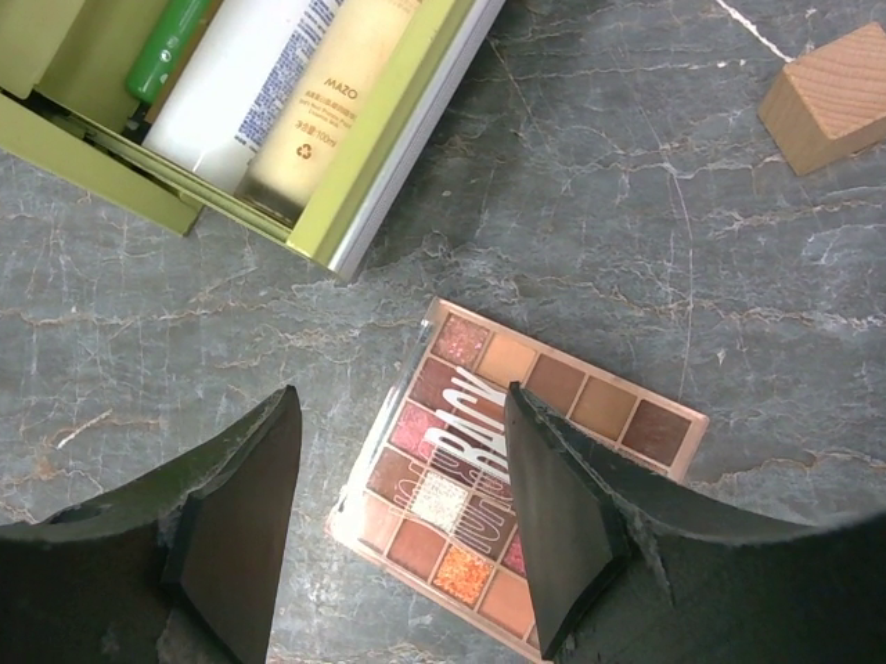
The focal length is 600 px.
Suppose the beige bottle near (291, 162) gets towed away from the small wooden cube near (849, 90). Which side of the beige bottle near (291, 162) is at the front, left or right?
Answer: left
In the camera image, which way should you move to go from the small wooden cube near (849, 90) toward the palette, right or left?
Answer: left
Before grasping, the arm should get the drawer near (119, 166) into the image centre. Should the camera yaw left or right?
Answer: left
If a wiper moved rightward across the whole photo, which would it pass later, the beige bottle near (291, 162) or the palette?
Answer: the palette
